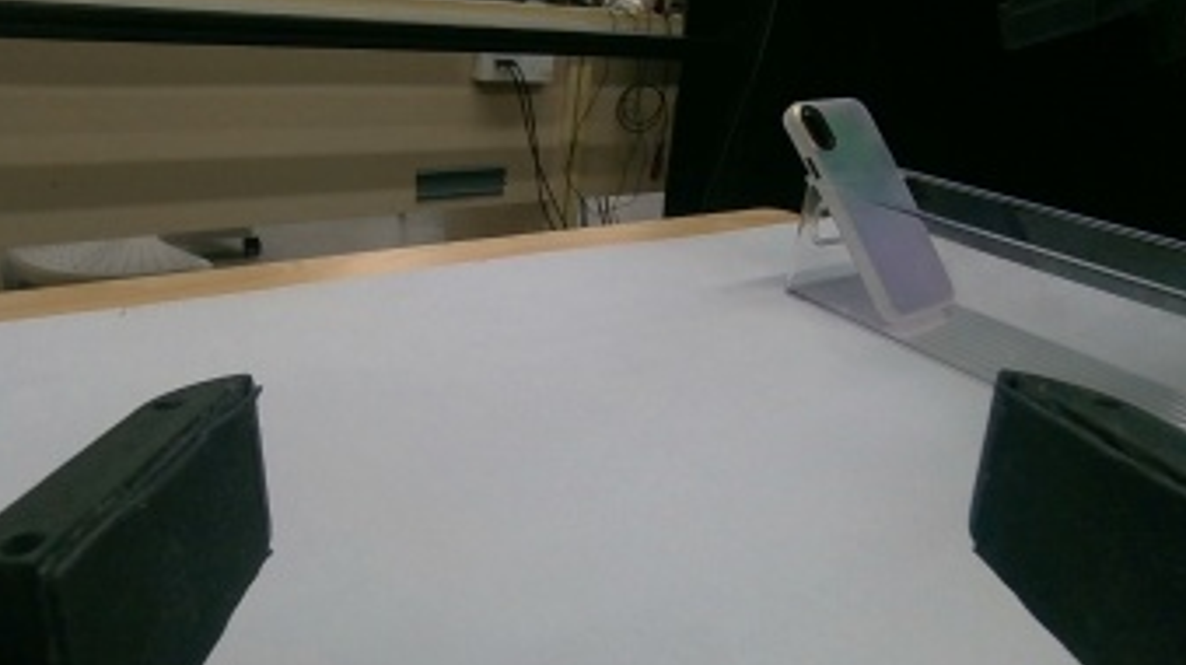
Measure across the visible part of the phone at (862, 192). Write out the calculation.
Actual size ≈ 14.7 cm
Opposite edges: (818, 103), (926, 319)
Apparent size = sqrt((926 - 818)^2 + (319 - 103)^2) = 241 px
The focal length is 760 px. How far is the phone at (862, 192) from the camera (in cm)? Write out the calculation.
Distance = focal length * actual size / apparent size = 760 * 14.7 / 241 = 46.4 cm
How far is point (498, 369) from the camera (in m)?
0.36
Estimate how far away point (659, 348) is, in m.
0.39
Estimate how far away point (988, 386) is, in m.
0.38
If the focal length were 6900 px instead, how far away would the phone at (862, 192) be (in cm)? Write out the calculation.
Distance = focal length * actual size / apparent size = 6900 * 14.7 / 241 = 420.9 cm
